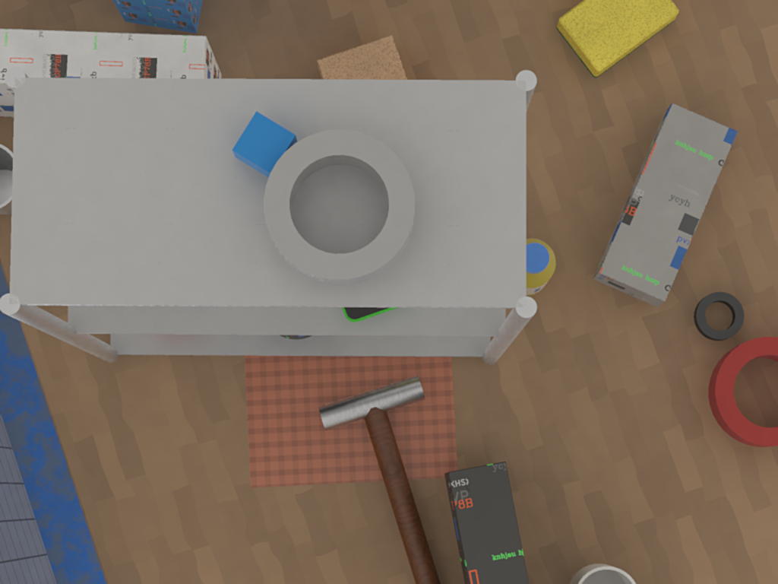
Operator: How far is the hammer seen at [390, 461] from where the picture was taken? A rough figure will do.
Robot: around 2.2 m
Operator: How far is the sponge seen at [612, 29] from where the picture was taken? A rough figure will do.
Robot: around 2.2 m
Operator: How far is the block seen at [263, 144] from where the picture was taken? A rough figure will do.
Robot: around 1.6 m
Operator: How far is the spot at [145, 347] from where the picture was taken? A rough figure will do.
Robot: around 2.2 m
